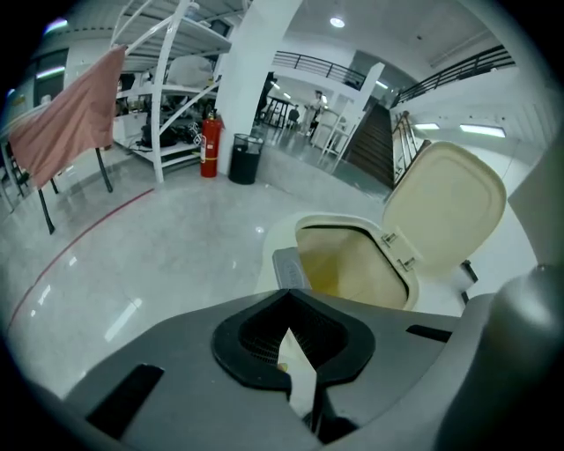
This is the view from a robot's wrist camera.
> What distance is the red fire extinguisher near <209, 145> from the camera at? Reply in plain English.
Looks like 0.747 metres.
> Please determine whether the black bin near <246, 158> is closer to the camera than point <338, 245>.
no
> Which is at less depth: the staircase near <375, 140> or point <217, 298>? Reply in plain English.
I'd say point <217, 298>.
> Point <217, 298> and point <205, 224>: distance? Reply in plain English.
About 0.367 metres apart.
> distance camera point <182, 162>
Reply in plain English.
About 0.879 metres.
